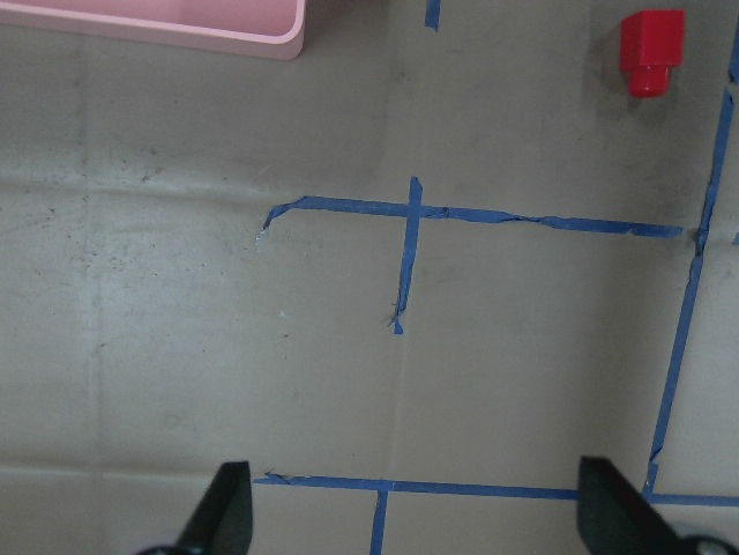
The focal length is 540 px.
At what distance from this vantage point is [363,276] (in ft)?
1.419

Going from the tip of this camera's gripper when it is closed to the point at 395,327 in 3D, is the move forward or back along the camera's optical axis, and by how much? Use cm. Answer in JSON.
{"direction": "forward", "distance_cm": 28.3}

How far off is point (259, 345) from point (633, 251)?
0.315 m

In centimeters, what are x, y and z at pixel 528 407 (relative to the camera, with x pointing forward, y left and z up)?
(46.4, -13.5, -11.2)

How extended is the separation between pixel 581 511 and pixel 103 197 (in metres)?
0.393

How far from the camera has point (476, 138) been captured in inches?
16.29

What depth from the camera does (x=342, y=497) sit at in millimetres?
474

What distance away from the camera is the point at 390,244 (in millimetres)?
428

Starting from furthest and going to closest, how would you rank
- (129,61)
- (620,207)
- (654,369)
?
1. (654,369)
2. (620,207)
3. (129,61)

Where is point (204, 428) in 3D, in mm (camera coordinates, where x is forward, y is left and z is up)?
(454, 141, -127)

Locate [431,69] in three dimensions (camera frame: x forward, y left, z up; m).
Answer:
(0.401, -0.044, 0.155)

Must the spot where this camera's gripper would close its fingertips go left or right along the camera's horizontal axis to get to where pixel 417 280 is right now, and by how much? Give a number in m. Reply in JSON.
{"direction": "right", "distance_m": 0.025}

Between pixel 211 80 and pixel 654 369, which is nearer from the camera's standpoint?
pixel 211 80

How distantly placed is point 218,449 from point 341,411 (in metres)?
0.110

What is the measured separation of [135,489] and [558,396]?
1.225ft

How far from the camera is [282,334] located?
0.439 m

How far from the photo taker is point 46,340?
0.431m

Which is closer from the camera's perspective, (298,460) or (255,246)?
(255,246)

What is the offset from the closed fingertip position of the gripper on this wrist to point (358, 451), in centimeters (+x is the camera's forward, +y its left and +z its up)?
(30.5, 2.3, -9.3)

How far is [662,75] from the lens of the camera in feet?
1.258

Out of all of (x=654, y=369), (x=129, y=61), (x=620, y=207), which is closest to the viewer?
(x=129, y=61)

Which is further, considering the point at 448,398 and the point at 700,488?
the point at 700,488

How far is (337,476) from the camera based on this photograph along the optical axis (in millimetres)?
469

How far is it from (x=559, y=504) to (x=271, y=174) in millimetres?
384

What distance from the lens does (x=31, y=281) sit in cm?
42.1

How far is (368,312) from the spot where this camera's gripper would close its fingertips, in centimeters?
28.1

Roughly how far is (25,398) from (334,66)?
14.37 inches
